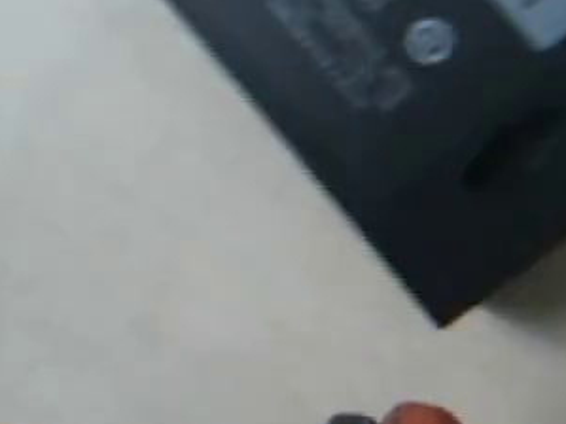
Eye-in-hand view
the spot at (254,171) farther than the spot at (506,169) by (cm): 4.0
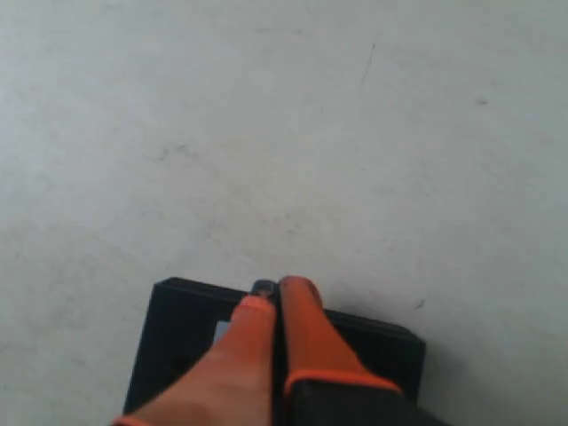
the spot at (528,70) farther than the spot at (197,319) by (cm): 3.7
